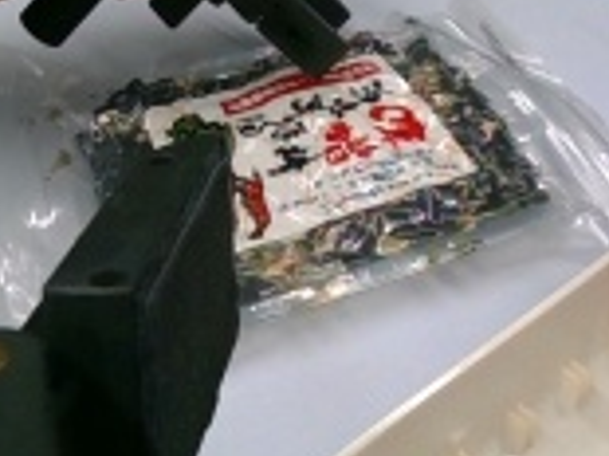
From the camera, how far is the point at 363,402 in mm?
297

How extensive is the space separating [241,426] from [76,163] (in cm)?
15.3

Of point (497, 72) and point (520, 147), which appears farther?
point (497, 72)

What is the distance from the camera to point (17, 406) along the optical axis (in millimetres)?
65

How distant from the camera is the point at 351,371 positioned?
1.002ft

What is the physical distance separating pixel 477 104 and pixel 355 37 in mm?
83

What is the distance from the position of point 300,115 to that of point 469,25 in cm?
12.1

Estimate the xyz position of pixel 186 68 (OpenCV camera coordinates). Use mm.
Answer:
(-57, -78, 418)

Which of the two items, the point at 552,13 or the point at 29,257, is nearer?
the point at 29,257

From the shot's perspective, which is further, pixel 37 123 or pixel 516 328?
pixel 37 123

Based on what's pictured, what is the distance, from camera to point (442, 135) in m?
0.365

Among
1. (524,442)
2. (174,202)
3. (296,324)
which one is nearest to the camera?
(174,202)

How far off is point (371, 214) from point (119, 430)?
0.268m

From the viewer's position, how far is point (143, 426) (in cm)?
7.4

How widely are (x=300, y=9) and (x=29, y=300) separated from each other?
0.531 feet

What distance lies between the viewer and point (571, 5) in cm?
45.6

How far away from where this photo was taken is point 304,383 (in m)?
0.304

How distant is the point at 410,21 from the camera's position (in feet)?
1.458

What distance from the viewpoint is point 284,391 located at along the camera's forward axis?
0.302 metres

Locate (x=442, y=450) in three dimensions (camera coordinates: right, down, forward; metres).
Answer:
(0.040, 0.063, 0.249)

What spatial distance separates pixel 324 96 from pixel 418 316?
0.121 metres

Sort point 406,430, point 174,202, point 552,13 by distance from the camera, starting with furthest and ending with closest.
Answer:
point 552,13
point 406,430
point 174,202

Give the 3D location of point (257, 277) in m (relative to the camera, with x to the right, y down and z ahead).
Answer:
(-0.017, 0.018, 0.325)
